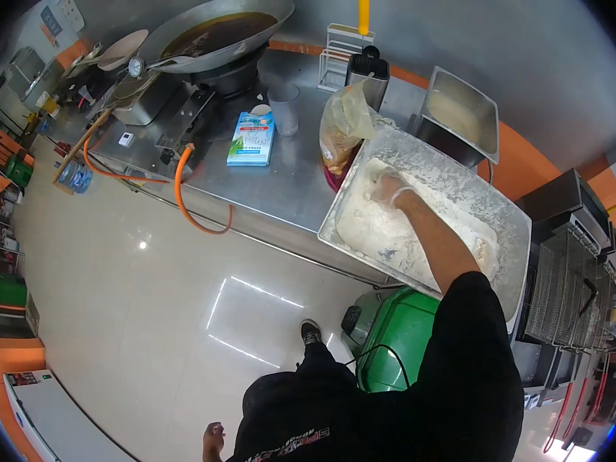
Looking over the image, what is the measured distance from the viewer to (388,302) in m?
0.674

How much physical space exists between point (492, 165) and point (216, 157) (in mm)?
1104

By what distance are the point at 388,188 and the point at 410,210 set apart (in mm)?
85

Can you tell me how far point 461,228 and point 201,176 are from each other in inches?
30.52

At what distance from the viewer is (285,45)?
83.2 centimetres

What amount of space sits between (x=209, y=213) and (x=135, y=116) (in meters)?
0.794

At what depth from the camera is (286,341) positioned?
1.237 metres

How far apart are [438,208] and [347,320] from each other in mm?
867

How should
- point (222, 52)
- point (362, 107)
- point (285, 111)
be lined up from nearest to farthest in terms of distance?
point (362, 107)
point (222, 52)
point (285, 111)

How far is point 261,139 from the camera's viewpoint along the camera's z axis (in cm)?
61.2

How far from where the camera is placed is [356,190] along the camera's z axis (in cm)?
58.5

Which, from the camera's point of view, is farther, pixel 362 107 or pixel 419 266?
pixel 419 266

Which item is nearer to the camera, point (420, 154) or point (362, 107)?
point (362, 107)

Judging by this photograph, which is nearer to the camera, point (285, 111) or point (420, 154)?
point (420, 154)

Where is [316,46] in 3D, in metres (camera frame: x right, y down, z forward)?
(0.043, -0.836, 0.826)

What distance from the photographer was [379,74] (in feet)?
1.427

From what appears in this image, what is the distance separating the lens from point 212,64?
48.0 centimetres

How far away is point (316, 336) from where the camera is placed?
122.1 centimetres

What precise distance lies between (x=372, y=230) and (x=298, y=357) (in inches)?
37.24

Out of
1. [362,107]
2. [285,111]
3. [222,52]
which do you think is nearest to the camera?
[362,107]

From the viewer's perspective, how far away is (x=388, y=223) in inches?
21.95

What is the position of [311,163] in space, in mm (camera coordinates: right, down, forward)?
(10, -211, 721)

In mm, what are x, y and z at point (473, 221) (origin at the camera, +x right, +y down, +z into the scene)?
(491, -30, 573)
